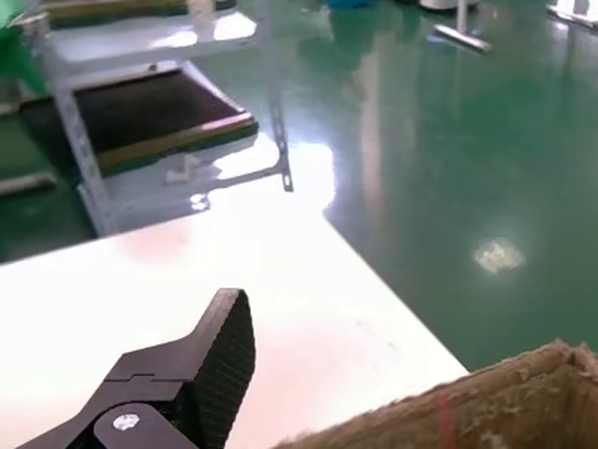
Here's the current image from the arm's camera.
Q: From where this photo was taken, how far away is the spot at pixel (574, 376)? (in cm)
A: 37.2 centimeters.
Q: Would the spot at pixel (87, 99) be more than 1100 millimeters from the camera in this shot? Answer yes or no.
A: Yes.
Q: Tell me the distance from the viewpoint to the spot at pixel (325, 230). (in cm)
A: 101.9 centimeters.
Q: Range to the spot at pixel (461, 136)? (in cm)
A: 275.0 centimeters.
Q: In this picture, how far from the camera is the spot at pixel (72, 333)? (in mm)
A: 878 millimeters.
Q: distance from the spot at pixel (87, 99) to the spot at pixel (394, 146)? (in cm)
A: 119.0 centimeters.
